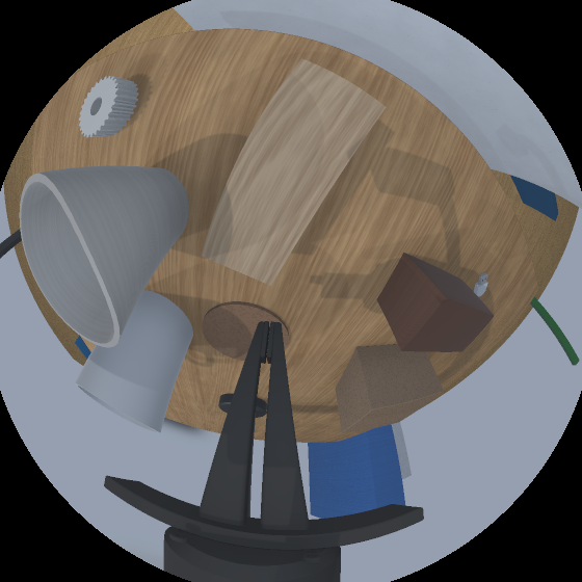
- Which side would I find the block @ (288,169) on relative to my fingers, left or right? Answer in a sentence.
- The side of the gripper that the block @ (288,169) is on is the right.
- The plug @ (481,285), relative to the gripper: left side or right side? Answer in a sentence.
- With respect to the fingers, the plug @ (481,285) is located on the right.
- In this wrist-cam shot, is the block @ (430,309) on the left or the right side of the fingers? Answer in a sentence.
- Measured against the claw, the block @ (430,309) lies right.
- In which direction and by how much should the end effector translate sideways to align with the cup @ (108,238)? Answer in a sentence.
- The lateral offset of the cup @ (108,238) from the gripper fingertips is 45 millimetres left.
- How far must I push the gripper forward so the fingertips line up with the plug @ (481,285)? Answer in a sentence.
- Only counting the approach direction, the plug @ (481,285) is forward of the fingertip plane by 48 millimetres.
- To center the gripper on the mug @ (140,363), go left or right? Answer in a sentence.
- The side of the gripper that the mug @ (140,363) is on is the left.
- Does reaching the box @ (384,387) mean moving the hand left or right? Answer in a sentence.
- Relative to the end effector, the box @ (384,387) falls on the right.
